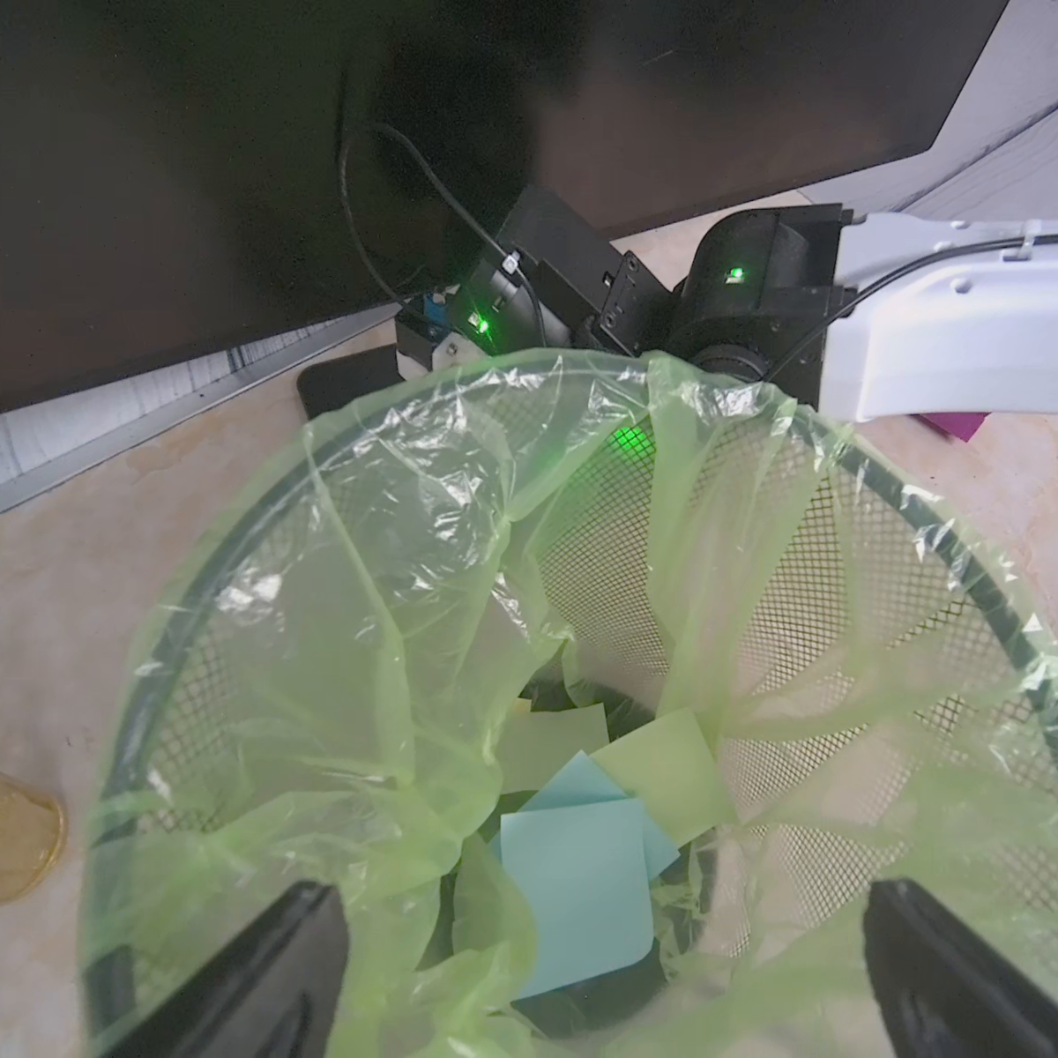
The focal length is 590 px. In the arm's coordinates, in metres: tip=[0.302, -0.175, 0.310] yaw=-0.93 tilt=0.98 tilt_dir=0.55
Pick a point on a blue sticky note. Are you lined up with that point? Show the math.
Blue sticky note: at (580, 784)
Where the gripper would land if lowered vertically: (517, 893)
Gap right in the image ≈ 0.025 m
Gap up in the image ≈ 0.042 m
Image right, in the arm's axes = (cos(yaw), sin(yaw)) = (cos(-0.93), sin(-0.93)) = (0.598, -0.802)
Image up, in the arm's axes = (-sin(yaw), cos(yaw)) = (0.802, 0.598)
Move = gap right × image right + gap up × image up = 0.025 × (0.598, -0.802) + 0.042 × (0.802, 0.598) = (0.049, 0.005) m
Target = tip + move = (0.302, -0.175) + (0.049, 0.005) = (0.351, -0.170) m
Length of the move = √(0.049² + 0.005²) = 0.049 m
Lined up (within 0.02 m)? 0.049 ≥ 0.02, so no
